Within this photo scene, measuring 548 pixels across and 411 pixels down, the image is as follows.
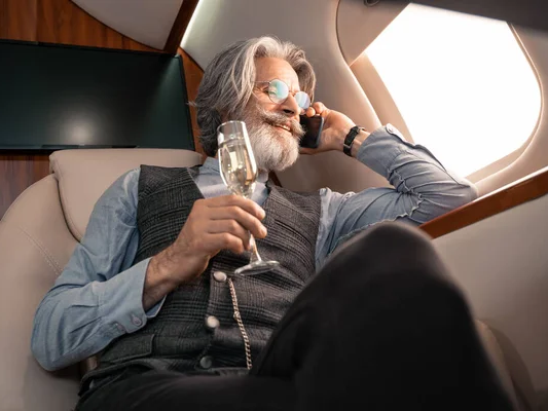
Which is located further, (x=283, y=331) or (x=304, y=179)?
(x=304, y=179)

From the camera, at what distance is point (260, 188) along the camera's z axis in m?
1.48

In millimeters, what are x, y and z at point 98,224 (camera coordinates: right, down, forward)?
(-419, 45, 1310)

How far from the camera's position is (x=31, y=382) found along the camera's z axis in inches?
43.7

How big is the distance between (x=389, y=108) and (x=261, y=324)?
96 cm

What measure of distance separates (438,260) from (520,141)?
1024mm

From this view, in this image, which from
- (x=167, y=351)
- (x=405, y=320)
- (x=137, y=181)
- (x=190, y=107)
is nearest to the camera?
(x=405, y=320)

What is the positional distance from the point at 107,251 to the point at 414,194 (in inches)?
31.0

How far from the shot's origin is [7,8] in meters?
2.48

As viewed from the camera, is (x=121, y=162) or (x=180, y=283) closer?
(x=180, y=283)

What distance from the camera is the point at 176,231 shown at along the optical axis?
1214mm

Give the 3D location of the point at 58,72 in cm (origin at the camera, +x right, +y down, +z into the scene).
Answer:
(-96, -59, 244)

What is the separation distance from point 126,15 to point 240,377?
2.35 m

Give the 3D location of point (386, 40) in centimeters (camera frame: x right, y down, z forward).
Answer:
(36, -54, 179)

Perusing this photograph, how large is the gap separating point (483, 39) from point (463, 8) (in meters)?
0.10

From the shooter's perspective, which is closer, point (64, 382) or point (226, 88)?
point (64, 382)

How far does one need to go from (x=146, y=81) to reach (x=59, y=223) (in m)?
1.33

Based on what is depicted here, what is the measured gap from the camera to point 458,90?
164 centimetres

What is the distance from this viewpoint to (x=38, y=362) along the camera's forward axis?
1.14 meters

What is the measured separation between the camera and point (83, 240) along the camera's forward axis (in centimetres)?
130

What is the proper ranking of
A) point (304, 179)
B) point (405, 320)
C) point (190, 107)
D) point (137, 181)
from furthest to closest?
point (190, 107), point (304, 179), point (137, 181), point (405, 320)

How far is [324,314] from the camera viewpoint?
21.8 inches

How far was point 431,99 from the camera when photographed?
5.63ft
